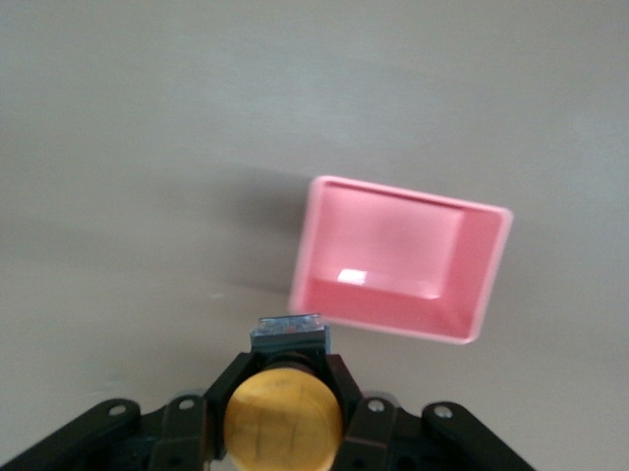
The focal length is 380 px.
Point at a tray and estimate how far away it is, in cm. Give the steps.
Position in the image: (472, 293)
Edges: (301, 243), (493, 279)
Apparent size = √((493 − 301)² + (279 − 243)²) = 195 px
Real size ≈ 16.2 cm
Distance from the camera = focal length × real size ÷ apparent size = 380 × 16.2 ÷ 195 = 31.6 cm
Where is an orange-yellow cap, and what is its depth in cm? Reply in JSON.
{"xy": [283, 416], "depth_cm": 11.6}
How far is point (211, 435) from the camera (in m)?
0.096
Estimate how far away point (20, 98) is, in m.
0.322
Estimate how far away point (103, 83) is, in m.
0.320
